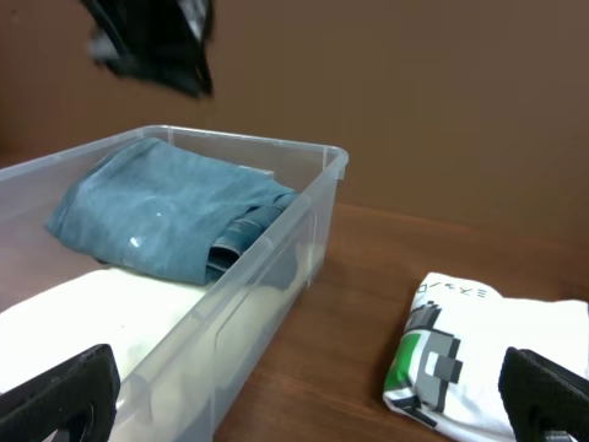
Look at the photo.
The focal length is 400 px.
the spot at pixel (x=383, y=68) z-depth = 21.5 in.
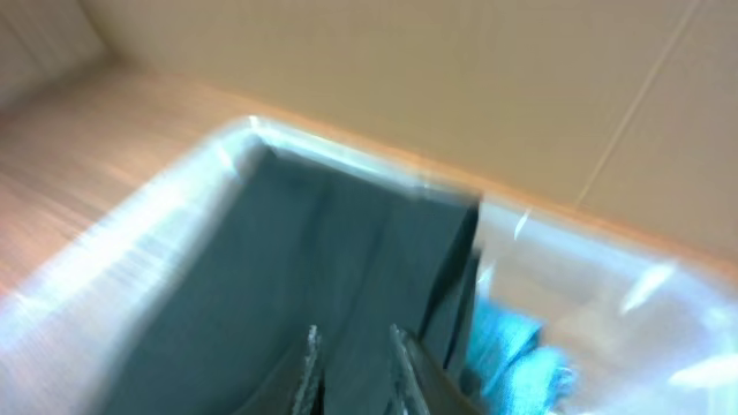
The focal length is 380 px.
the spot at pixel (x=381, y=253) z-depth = 6.9 in.
